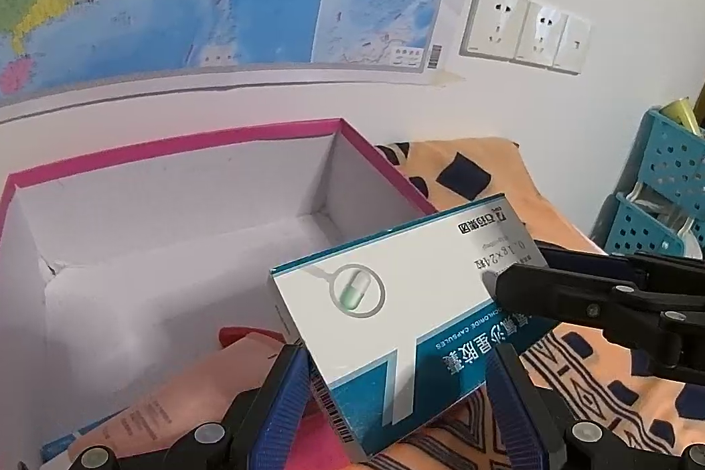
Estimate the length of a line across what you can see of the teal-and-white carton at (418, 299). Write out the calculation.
True size ~ 6.5 cm
Edge pixels: (389, 229), (459, 400)
Apparent size = sqrt((459 - 389)**2 + (400 - 229)**2) = 185 px
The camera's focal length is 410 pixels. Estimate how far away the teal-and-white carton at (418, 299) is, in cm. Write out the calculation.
Depth = focal length * true size / apparent size = 410 * 6.5 / 185 = 14.4 cm
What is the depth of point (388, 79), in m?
0.41
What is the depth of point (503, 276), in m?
0.15
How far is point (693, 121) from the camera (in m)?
0.69
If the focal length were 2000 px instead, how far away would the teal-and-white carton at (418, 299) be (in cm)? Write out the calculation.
Depth = focal length * true size / apparent size = 2000 * 6.5 / 185 = 70.3 cm
